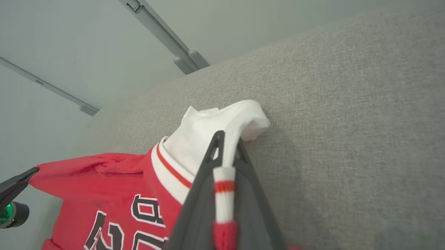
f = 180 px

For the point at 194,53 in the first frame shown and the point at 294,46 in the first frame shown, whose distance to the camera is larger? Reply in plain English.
Comparing how far the point at 194,53 in the first frame shown and the point at 294,46 in the first frame shown are from the camera, the farther is the point at 194,53 in the first frame shown.

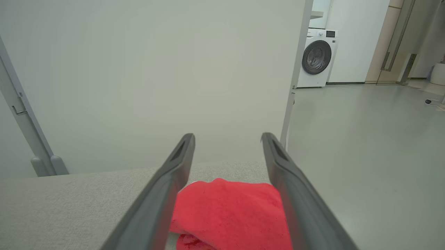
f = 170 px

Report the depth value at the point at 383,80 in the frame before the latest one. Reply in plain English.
The camera is separated from the point at 383,80 in the frame before the latest one by 13.1 cm.

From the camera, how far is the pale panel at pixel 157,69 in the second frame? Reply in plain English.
The distance between the lens and the pale panel at pixel 157,69 in the second frame is 54.6 cm.

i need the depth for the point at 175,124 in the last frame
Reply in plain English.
The distance between the lens and the point at 175,124 in the last frame is 63.6 cm.

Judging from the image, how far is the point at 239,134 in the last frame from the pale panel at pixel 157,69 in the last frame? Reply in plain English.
Straight-line distance, the point at 239,134 in the last frame to the pale panel at pixel 157,69 in the last frame: 37.8 cm.

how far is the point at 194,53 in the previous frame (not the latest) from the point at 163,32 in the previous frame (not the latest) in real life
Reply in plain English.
The direct distance between the point at 163,32 in the previous frame (not the latest) and the point at 194,53 in the previous frame (not the latest) works out to 11.5 cm.

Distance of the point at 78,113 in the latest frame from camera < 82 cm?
Yep.

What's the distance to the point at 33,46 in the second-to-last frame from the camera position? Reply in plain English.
The point at 33,46 in the second-to-last frame appears at a camera distance of 72.9 cm.

